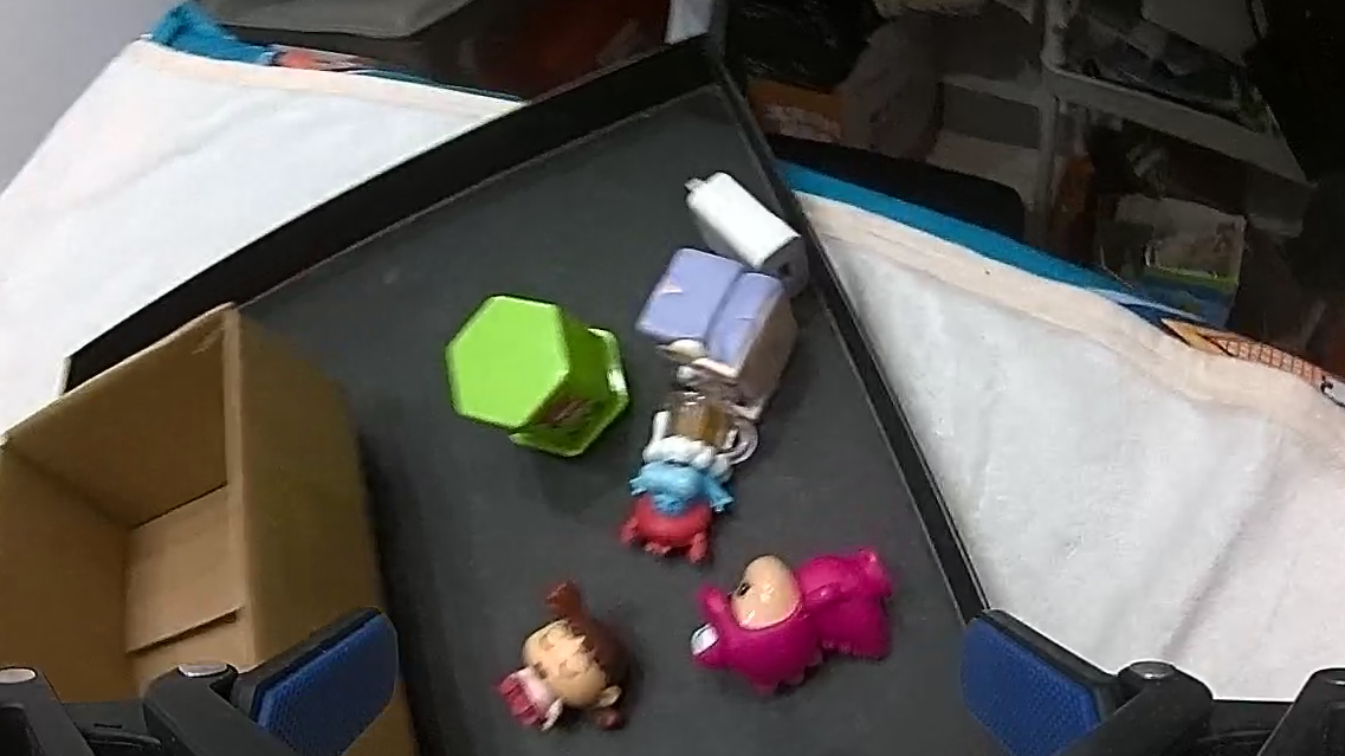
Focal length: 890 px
Operator: Is the green hexagonal block small enough across to fit a 4 inches opening?
Robot: yes
Operator: Looking at this picture, how long is the green hexagonal block? [inches] Just the number.
Robot: 2.6
Operator: Between the black tray at 562,200 and the green hexagonal block, which is at greater depth?
Robot: black tray
Operator: I'd like the distance from the camera to the brown-haired doll. [inches] Just the number.
Robot: 10.4
